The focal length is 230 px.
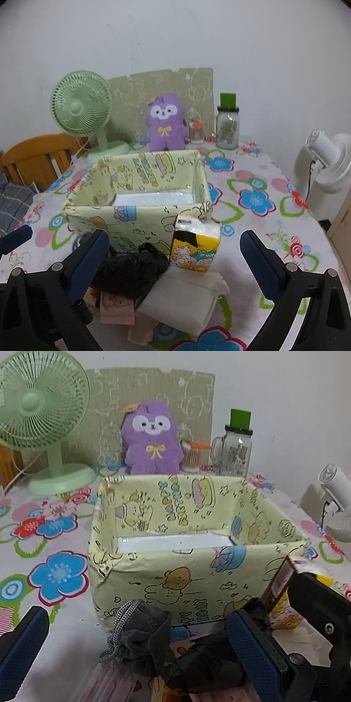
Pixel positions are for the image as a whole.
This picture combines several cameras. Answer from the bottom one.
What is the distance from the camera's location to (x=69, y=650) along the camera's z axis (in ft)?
0.561

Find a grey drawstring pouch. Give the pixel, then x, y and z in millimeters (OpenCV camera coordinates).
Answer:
[138,637], at (-23, 76, 141)

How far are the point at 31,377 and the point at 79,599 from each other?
0.377m

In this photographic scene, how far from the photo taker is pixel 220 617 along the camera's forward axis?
0.694 feet

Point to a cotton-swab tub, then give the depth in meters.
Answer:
(191, 457), 0.571 meters

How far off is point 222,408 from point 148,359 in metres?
0.248

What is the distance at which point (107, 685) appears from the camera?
14.7cm

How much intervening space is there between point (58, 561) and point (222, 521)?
0.774ft

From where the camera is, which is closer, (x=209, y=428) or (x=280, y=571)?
(x=280, y=571)

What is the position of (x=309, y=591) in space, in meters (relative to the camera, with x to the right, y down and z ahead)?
(0.064, 0.028, 0.090)

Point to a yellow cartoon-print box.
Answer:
(171, 577)

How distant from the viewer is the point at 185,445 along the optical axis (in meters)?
0.568

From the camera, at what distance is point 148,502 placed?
0.285 meters

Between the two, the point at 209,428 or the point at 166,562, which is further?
the point at 209,428

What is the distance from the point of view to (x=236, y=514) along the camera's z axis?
0.317m

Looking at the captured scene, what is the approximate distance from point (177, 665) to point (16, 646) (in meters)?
0.096

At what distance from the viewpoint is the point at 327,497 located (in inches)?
27.19

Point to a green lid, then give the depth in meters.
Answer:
(241,419), 0.491 meters

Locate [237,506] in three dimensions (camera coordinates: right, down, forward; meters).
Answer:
(0.088, -0.029, 0.312)

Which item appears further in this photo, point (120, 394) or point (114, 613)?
point (120, 394)

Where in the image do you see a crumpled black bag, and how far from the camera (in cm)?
(204, 666), 12.1 cm

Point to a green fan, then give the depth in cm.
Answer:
(36, 415), 31.3 cm

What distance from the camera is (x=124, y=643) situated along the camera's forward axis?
0.139 meters
